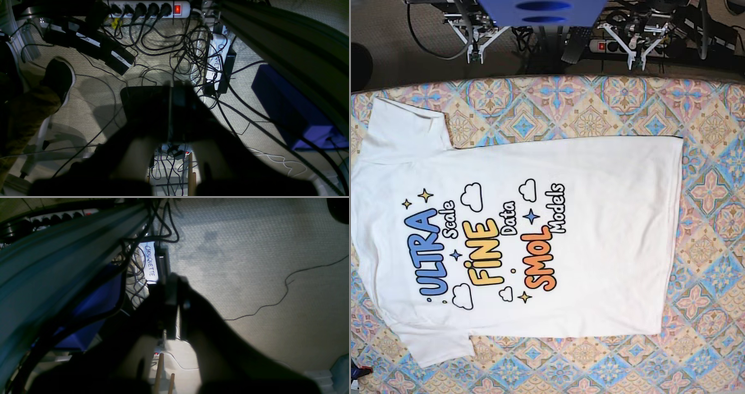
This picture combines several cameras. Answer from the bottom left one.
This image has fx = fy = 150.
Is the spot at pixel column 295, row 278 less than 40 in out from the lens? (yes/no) Yes
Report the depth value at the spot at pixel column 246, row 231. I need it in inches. 19.8 in
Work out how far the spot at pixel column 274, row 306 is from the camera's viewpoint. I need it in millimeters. 672 mm
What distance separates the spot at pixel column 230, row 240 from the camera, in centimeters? 51.8 cm
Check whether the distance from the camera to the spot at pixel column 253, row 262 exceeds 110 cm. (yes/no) No
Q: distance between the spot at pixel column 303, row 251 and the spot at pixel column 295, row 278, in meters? 0.110 m
